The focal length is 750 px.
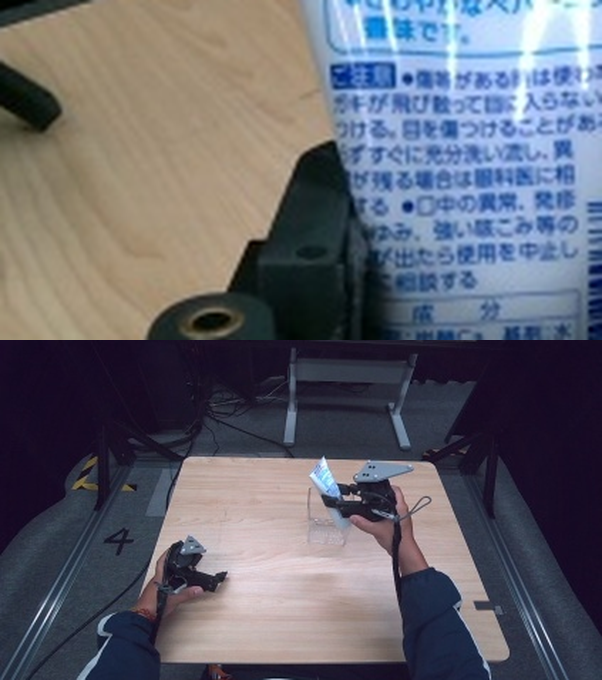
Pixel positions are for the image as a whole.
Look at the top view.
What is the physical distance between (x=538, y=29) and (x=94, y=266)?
1.022 feet

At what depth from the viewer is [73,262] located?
1.181 feet

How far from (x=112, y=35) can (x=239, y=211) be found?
0.548ft

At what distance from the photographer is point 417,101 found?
0.08 metres

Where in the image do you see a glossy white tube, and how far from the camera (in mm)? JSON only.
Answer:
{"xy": [487, 39], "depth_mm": 75}

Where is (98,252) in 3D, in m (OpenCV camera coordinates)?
(-0.091, 0.037, 0.363)

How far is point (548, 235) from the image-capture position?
7.8 cm

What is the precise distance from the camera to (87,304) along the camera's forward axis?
0.34m

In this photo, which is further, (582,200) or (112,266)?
(112,266)

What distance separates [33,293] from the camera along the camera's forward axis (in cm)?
35.0

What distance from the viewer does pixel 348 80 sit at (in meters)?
0.08

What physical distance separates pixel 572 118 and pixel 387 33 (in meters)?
0.02

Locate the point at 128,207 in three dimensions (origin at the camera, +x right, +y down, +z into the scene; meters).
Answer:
(-0.081, 0.018, 0.381)

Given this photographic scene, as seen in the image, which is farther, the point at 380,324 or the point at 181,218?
the point at 181,218

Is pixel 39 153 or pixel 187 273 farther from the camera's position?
pixel 39 153

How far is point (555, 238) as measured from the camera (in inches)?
3.08

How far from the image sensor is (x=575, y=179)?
0.08 meters
